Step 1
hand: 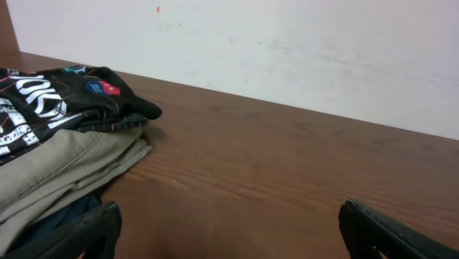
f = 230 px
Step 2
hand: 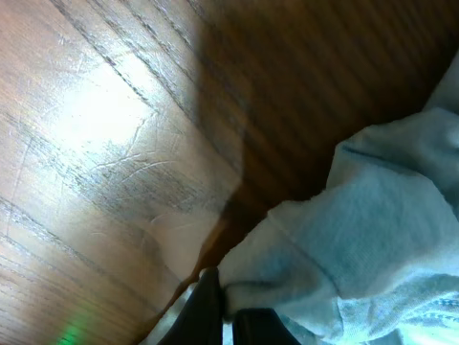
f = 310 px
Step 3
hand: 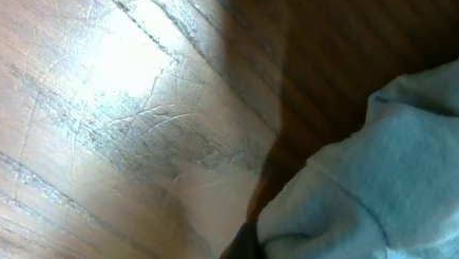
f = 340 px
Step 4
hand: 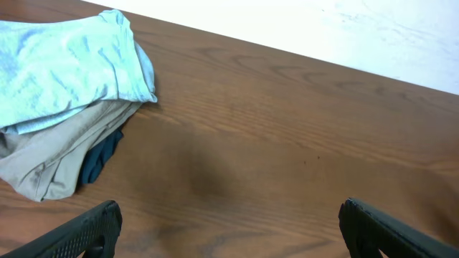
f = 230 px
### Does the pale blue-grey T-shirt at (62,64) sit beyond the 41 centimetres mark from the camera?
no

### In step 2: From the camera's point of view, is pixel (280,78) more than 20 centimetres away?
no

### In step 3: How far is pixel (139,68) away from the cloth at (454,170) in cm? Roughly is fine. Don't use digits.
ten centimetres

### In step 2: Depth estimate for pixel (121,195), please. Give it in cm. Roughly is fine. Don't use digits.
twelve centimetres

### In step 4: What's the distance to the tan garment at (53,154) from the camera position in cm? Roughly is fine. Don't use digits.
thirty-one centimetres

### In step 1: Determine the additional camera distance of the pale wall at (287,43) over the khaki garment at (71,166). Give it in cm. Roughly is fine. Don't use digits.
thirty-one centimetres

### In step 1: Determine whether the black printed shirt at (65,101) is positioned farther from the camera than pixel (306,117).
no

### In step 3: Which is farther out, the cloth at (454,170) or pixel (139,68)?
pixel (139,68)

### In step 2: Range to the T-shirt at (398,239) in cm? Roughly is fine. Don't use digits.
nine centimetres

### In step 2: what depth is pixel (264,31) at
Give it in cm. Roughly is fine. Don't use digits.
nine centimetres

